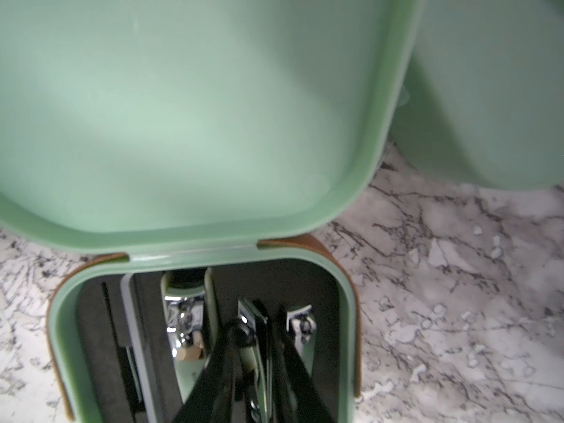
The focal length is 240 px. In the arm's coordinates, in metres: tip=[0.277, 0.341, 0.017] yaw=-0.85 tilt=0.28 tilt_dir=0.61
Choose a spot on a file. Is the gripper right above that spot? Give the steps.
File: at (135, 330)
Where the gripper would land: (256, 328)
Error right in the image ~ -0.045 m
Error up in the image ~ 0.009 m
Image right, in the arm's axes = (cos(yaw), sin(yaw)) = (cos(-0.85), sin(-0.85)) = (0.660, -0.751)
Image up, in the arm's axes = (-sin(yaw), cos(yaw)) = (0.751, 0.660)
Move = error right * image right + error up * image up = -0.045 * (0.660, -0.751) + 0.009 * (0.751, 0.660) = (-0.023, 0.040) m
Target = tip + move = (0.277, 0.341) + (-0.023, 0.040) = (0.254, 0.381) m
Length of the move = sqrt((-0.023)**2 + 0.040**2) = 0.046 m
Lined up (within 0.02 m)? 0.046 >= 0.02, so no
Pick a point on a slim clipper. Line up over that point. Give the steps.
Slim clipper: at (249, 314)
Where the gripper would land: (256, 328)
Error right in the image ~ -0.003 m
Error up in the image ~ 0.015 m
Image right, in the arm's axes = (cos(yaw), sin(yaw)) = (cos(-0.85), sin(-0.85)) = (0.660, -0.751)
Image up, in the arm's axes = (-sin(yaw), cos(yaw)) = (0.751, 0.660)
Move = error right * image right + error up * image up = -0.003 * (0.660, -0.751) + 0.015 * (0.751, 0.660) = (0.009, 0.012) m
Target = tip + move = (0.277, 0.341) + (0.009, 0.012) = (0.286, 0.353) m
Length of the move = sqrt(0.009**2 + 0.012**2) = 0.015 m
Lined up to begin with (within 0.02 m)? 0.015 < 0.02, so yes
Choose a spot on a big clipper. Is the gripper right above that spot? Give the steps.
Big clipper: at (186, 330)
Where the gripper would land: (256, 328)
Error right in the image ~ -0.025 m
Error up in the image ~ 0.010 m
Image right, in the arm's axes = (cos(yaw), sin(yaw)) = (cos(-0.85), sin(-0.85)) = (0.660, -0.751)
Image up, in the arm's axes = (-sin(yaw), cos(yaw)) = (0.751, 0.660)
Move = error right * image right + error up * image up = -0.025 * (0.660, -0.751) + 0.010 * (0.751, 0.660) = (-0.009, 0.025) m
Target = tip + move = (0.277, 0.341) + (-0.009, 0.025) = (0.268, 0.366) m
Length of the move = sqrt((-0.009)**2 + 0.025**2) = 0.027 m
Lined up (within 0.02 m)? 0.027 >= 0.02, so no
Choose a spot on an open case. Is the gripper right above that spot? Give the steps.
Open case: at (68, 330)
Where the gripper would land: (256, 328)
Error right in the image ~ -0.067 m
Error up in the image ~ 0.012 m
Image right, in the arm's axes = (cos(yaw), sin(yaw)) = (cos(-0.85), sin(-0.85)) = (0.660, -0.751)
Image up, in the arm's axes = (-sin(yaw), cos(yaw)) = (0.751, 0.660)
Move = error right * image right + error up * image up = -0.067 * (0.660, -0.751) + 0.012 * (0.751, 0.660) = (-0.035, 0.058) m
Target = tip + move = (0.277, 0.341) + (-0.035, 0.058) = (0.242, 0.399) m
Length of the move = sqrt((-0.035)**2 + 0.058**2) = 0.068 m
Lined up (within 0.02 m)? 0.068 >= 0.02, so no
